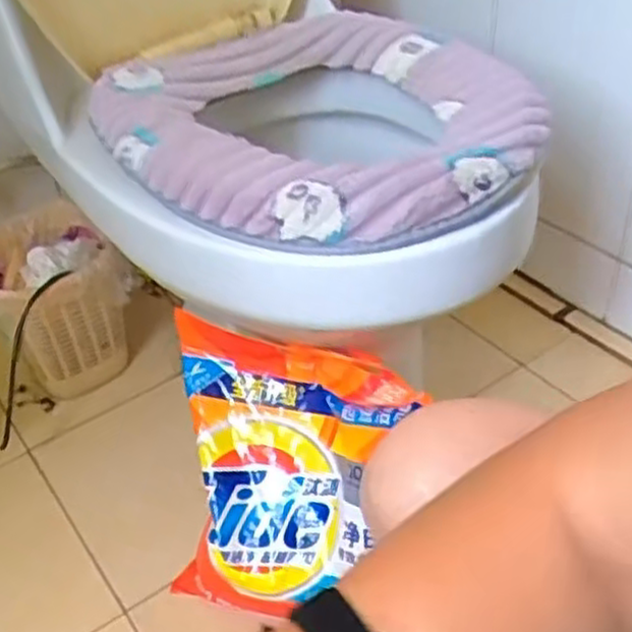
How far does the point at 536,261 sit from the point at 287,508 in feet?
1.847

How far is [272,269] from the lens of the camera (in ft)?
2.005

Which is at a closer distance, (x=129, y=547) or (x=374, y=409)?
(x=374, y=409)

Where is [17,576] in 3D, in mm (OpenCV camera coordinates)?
(-347, 303, 883)

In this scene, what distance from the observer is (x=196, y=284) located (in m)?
0.676

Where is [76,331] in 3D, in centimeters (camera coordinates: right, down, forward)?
(-32.1, 2.2, 104.9)

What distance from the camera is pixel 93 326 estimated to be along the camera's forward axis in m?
1.064

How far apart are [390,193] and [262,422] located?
0.291 m

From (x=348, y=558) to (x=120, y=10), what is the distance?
0.897 meters

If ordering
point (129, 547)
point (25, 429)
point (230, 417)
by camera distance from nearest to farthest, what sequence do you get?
1. point (230, 417)
2. point (129, 547)
3. point (25, 429)

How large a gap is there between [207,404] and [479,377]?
50.0cm

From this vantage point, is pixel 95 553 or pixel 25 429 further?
pixel 25 429

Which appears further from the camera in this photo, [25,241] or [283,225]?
[25,241]

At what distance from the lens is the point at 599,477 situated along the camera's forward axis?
27.3 cm

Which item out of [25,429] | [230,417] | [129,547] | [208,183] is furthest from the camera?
[25,429]

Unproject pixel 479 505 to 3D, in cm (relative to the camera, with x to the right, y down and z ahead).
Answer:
(6.3, 7.3, 29.9)

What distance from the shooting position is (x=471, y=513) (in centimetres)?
29.8

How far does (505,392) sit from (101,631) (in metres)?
0.588

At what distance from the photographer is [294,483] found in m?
0.762

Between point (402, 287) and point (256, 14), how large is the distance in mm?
517

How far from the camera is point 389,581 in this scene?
28.5 cm

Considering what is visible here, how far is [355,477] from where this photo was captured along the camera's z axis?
0.713m

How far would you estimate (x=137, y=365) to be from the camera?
3.660 feet
